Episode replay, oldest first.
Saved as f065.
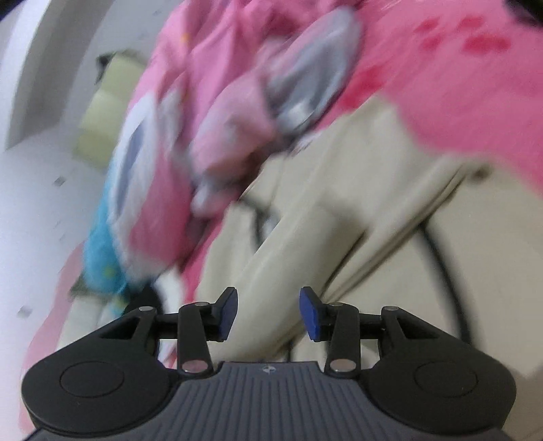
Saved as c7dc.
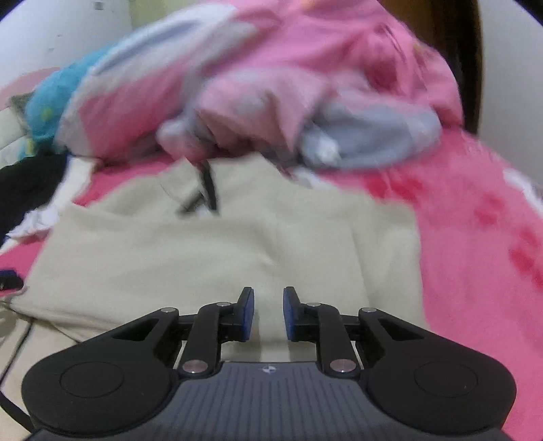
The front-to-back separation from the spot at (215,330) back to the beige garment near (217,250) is 15 centimeters.
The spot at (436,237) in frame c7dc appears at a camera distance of 25 centimeters.
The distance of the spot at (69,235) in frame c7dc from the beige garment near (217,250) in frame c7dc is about 25 centimeters.
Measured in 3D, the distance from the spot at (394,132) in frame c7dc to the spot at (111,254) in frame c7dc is 45 centimeters.
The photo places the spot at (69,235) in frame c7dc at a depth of 29 centimeters.
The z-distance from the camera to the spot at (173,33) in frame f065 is 54 centimeters.
